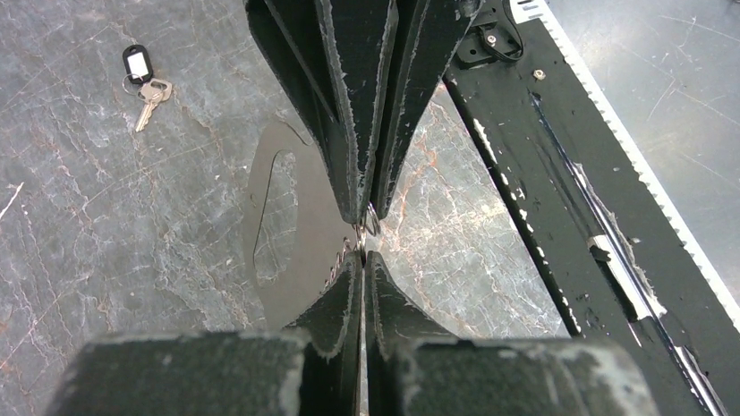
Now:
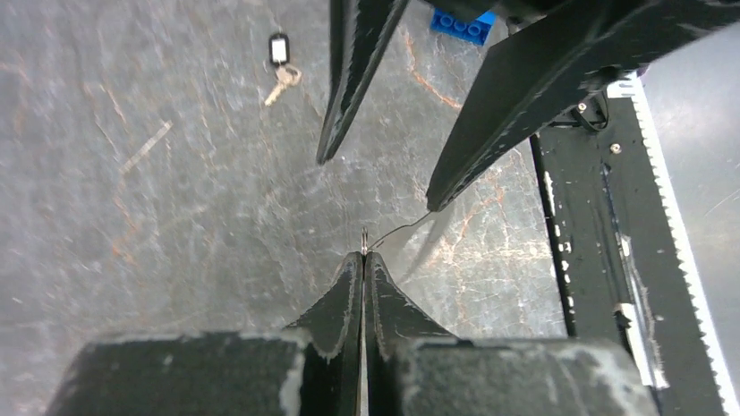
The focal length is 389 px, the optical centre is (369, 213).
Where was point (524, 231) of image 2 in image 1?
[470, 189]
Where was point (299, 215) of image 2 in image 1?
[209, 247]
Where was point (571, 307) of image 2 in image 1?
[543, 257]
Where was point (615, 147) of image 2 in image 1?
[538, 73]
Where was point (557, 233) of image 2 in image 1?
[506, 182]
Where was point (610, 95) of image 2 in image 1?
[518, 20]
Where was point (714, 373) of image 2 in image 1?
[707, 281]
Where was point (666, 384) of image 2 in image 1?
[663, 309]
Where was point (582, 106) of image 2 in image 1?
[491, 38]
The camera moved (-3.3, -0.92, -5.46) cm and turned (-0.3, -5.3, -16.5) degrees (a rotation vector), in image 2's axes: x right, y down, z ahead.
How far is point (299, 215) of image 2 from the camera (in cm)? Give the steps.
Match in image 1: (209, 247)
Lens distortion: small
With the camera's turn undone = (209, 247) rotated by (0.3, 5.3, 16.5) degrees = (247, 204)
Disparity in x = 247 − 299 = -52 px
Pixels from centre = 247 − 369 = -122 px
Depth = (focal length × move right − pixels from centre × move ahead) ÷ disparity = (389 × (-3.3) − (-122) × (-5.46)) ÷ (-52) = (-1283.7 − 666.12) ÷ (-52) = -1949.82 ÷ (-52) = 37.5 cm
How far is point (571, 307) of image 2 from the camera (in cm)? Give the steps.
Match in image 1: (543, 257)
Lens distortion: small
With the camera's turn undone = (543, 257) rotated by (0.3, 5.3, 16.5) degrees = (567, 312)
Disparity in y = 312 − 307 = 5 px, too small to triangulate
Estimated depth ≈ 34.8 cm
